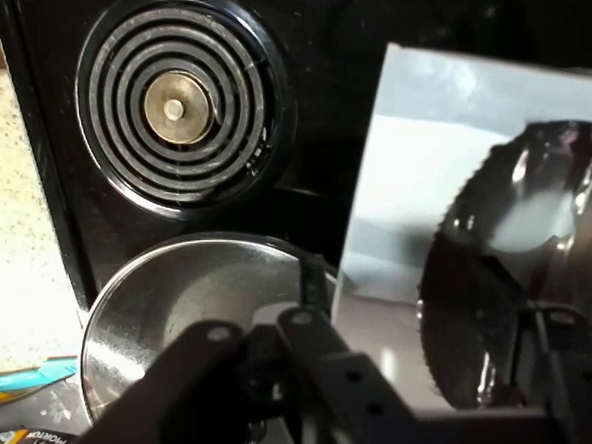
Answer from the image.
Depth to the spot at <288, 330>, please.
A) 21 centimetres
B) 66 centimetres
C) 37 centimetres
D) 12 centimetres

D

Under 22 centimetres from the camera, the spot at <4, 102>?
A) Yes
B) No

B

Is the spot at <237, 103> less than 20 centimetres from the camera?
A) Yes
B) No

B

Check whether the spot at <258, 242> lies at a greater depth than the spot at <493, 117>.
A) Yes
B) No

A

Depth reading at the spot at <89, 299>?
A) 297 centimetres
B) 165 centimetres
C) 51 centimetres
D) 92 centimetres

C

